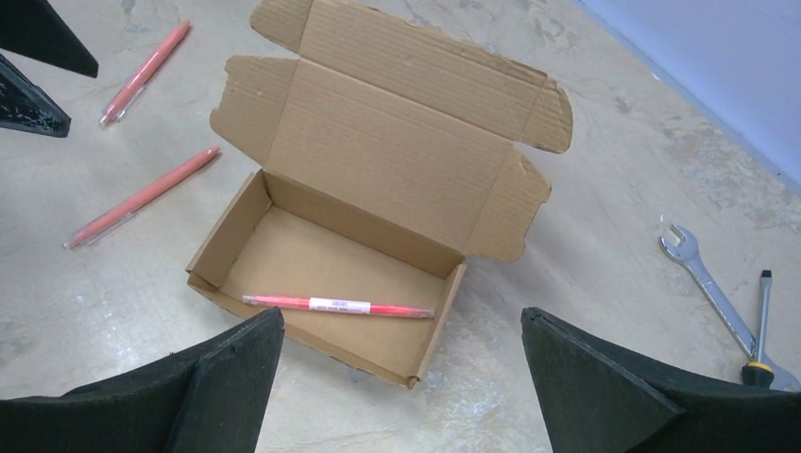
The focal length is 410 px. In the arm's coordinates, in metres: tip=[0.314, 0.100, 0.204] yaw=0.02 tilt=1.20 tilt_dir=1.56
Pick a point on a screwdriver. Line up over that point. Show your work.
Screwdriver: pixel (758, 373)
Where the gripper would land: (383, 382)
Error right in the image ≈ 0.302 m
Error up in the image ≈ 0.008 m
Image right, in the arm's axes = (cos(yaw), sin(yaw)) = (cos(0.02), sin(0.02)) = (1.000, 0.020)
Image up, in the arm's axes = (-sin(yaw), cos(yaw)) = (-0.020, 1.000)
Move = error right * image right + error up * image up = 0.302 * (1.000, 0.020) + 0.008 * (-0.020, 1.000) = (0.302, 0.014) m
Goal = tip + move = (0.314, 0.100) + (0.302, 0.014) = (0.616, 0.114) m
Length of the move = sqrt(0.302^2 + 0.014^2) = 0.302 m
Lined up to begin with (within 0.02 m)? 0.302 >= 0.02, so no
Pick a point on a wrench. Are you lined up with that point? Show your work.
Wrench: pixel (682, 252)
Where the gripper would land: (383, 382)
Error right in the image ≈ 0.277 m
Error up in the image ≈ 0.116 m
Image right, in the arm's axes = (cos(yaw), sin(yaw)) = (cos(0.02), sin(0.02)) = (1.000, 0.020)
Image up, in the arm's axes = (-sin(yaw), cos(yaw)) = (-0.020, 1.000)
Move = error right * image right + error up * image up = 0.277 * (1.000, 0.020) + 0.116 * (-0.020, 1.000) = (0.275, 0.122) m
Goal = tip + move = (0.314, 0.100) + (0.275, 0.122) = (0.589, 0.222) m
Length of the move = sqrt(0.275^2 + 0.122^2) = 0.301 m
Lined up (within 0.02 m)? 0.301 >= 0.02, so no
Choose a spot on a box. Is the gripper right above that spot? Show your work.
Box: pixel (379, 123)
Where the gripper would land: (383, 382)
Error right in the image ≈ -0.010 m
Error up in the image ≈ 0.172 m
Image right, in the arm's axes = (cos(yaw), sin(yaw)) = (cos(0.02), sin(0.02)) = (1.000, 0.020)
Image up, in the arm's axes = (-sin(yaw), cos(yaw)) = (-0.020, 1.000)
Move = error right * image right + error up * image up = -0.010 * (1.000, 0.020) + 0.172 * (-0.020, 1.000) = (-0.013, 0.172) m
Goal = tip + move = (0.314, 0.100) + (-0.013, 0.172) = (0.301, 0.272) m
Length of the move = sqrt((-0.013)^2 + 0.172^2) = 0.172 m
Lined up (within 0.02 m)? 0.172 >= 0.02, so no
